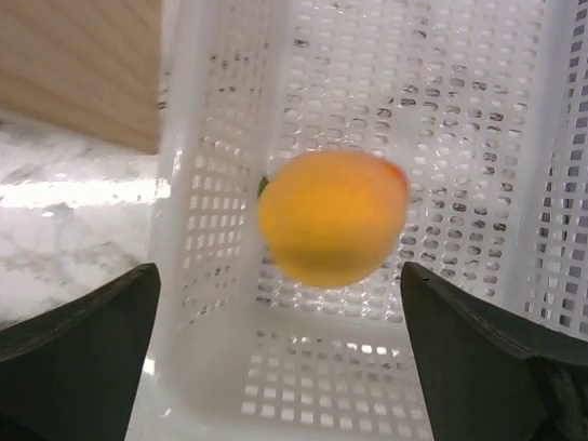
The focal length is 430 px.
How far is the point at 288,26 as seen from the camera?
29.2 cm

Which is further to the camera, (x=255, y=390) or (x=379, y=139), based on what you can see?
(x=379, y=139)

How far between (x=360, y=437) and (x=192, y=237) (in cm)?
13.1

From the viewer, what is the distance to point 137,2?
9.64 inches

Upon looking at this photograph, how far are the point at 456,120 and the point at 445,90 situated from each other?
2.2 centimetres

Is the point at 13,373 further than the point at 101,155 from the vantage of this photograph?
No

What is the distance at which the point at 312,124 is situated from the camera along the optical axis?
296 millimetres

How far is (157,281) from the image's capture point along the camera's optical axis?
14.9cm

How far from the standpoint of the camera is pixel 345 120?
0.970 ft

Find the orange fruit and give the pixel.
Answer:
(331, 216)

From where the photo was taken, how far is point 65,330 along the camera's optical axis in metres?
0.090

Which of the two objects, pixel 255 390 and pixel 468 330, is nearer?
pixel 468 330

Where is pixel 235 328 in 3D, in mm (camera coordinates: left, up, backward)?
(39, -71, -281)

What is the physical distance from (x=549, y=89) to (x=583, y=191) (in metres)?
0.080

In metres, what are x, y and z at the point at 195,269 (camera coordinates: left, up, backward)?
(0.051, -0.025, -0.220)

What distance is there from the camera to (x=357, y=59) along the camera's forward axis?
0.294 m

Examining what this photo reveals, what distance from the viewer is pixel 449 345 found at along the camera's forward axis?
104 millimetres
